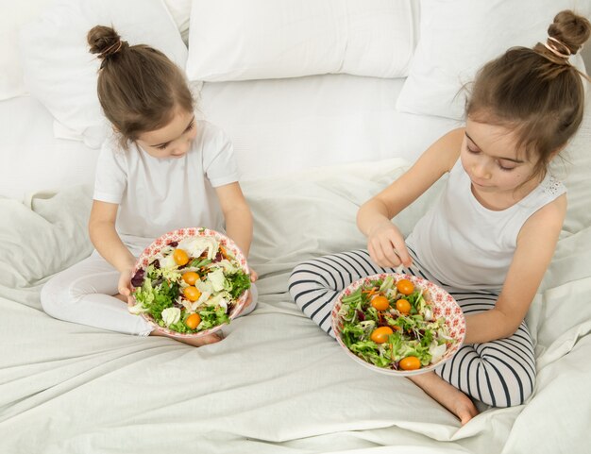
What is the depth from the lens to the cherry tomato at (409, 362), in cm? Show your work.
Edge pixels: (398, 365), (420, 361)
Actual size across the view ≈ 3.7 cm
Size in the image = √((420 - 398)² + (365 - 361)²) = 22 px
Focal length ≈ 590 px
Distance from the camera = focal length × actual size / size in the image = 590 × 3.7 / 22 = 99.2 cm
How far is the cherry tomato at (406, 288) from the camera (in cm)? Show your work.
Edge pixels: (396, 286), (414, 286)
Actual size across the view ≈ 3.4 cm
Size in the image = 414 - 396 = 18 px
Distance from the camera = focal length × actual size / size in the image = 590 × 3.4 / 18 = 111.4 cm
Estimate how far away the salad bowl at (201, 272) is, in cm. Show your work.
Edge pixels: (131, 284), (250, 284)
Actual size across the view ≈ 23.0 cm
Size in the image = 250 - 131 = 119 px
Distance from the camera = focal length × actual size / size in the image = 590 × 23.0 / 119 = 114.0 cm
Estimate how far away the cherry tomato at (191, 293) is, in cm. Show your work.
Edge pixels: (183, 294), (201, 294)
Actual size across the view ≈ 3.3 cm
Size in the image = 201 - 183 = 18 px
Distance from the camera = focal length × actual size / size in the image = 590 × 3.3 / 18 = 108.2 cm
